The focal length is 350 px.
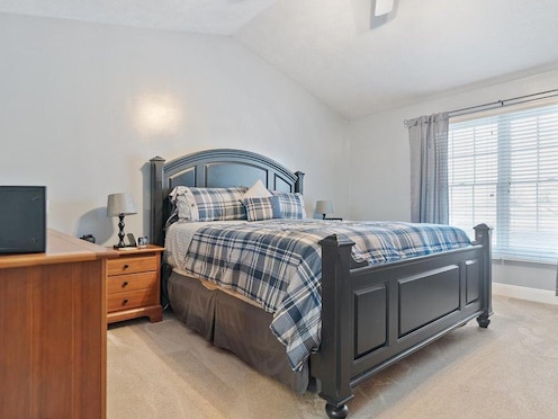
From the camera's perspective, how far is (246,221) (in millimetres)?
3565

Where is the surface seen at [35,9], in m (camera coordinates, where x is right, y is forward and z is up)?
(-2.10, 2.91, 1.72)

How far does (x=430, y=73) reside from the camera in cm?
425

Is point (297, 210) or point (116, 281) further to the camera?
point (297, 210)

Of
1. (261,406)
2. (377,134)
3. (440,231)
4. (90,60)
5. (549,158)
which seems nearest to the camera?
(261,406)

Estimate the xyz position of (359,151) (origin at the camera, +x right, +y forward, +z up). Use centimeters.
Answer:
(123, 558, 90)

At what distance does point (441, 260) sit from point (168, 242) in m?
2.35

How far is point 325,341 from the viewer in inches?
68.4

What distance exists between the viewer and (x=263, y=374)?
2149 mm

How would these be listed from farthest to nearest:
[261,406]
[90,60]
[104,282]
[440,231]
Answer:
[90,60], [440,231], [261,406], [104,282]

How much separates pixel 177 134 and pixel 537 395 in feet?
11.9

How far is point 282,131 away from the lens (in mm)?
4853

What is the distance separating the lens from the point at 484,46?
3678 millimetres

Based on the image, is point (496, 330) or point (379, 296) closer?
point (379, 296)

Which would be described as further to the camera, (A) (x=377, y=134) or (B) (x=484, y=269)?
(A) (x=377, y=134)

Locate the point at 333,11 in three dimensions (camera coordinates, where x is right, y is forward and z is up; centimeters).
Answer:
(54, 361, 200)

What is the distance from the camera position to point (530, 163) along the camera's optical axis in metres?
4.00

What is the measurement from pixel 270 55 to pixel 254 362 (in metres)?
3.74

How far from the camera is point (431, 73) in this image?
4242 mm

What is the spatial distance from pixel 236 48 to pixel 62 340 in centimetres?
411

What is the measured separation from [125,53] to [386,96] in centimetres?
330

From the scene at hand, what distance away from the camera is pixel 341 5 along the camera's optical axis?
139 inches

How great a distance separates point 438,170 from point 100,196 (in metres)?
3.94
